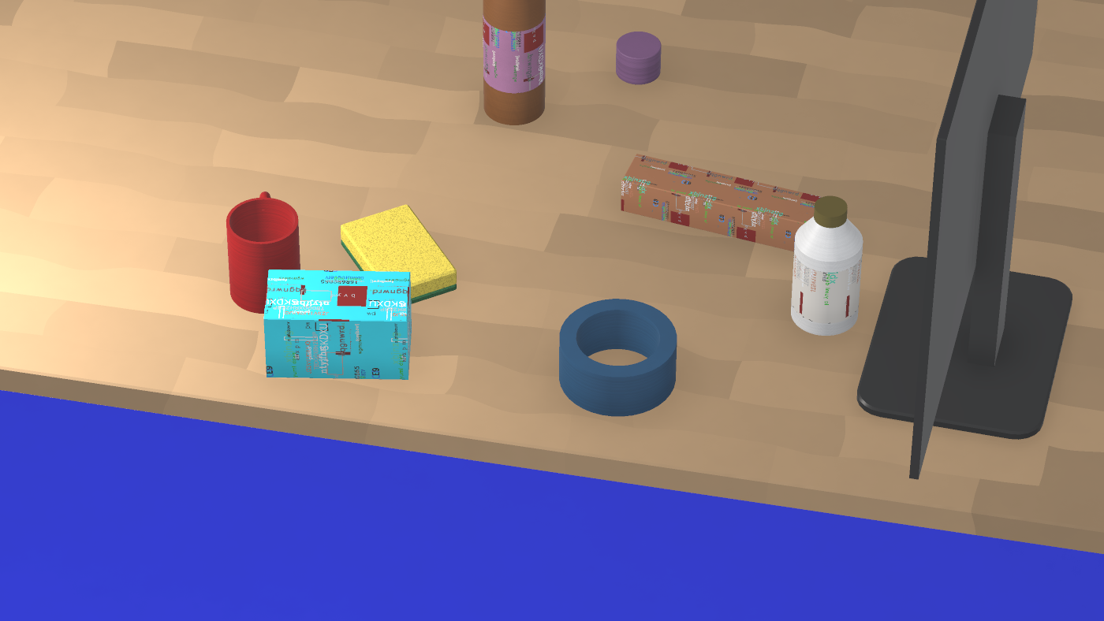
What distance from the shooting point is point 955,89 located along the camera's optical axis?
357.8cm

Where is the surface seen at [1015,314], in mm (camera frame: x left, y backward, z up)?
(-427, -4095, -4)

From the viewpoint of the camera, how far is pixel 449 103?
14.238 ft

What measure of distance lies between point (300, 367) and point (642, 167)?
1.334ft

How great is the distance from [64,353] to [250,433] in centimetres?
124.1

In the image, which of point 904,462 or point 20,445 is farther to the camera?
point 20,445

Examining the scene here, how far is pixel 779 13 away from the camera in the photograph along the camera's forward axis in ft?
14.600

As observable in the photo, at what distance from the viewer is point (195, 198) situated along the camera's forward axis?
4230mm

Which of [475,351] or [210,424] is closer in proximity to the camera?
[475,351]

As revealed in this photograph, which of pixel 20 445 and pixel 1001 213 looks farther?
pixel 20 445

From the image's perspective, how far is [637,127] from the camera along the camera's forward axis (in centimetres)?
431.4

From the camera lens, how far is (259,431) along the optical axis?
17.384ft

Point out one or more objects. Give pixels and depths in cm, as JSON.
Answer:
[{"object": "mug", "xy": [259, 247], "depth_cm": 405.3}]

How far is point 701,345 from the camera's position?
407.6cm

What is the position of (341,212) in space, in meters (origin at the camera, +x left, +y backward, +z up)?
(0.199, -4.216, 0.093)

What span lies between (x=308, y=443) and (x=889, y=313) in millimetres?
1340

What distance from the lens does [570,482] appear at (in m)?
5.235

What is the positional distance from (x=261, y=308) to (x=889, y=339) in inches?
22.81
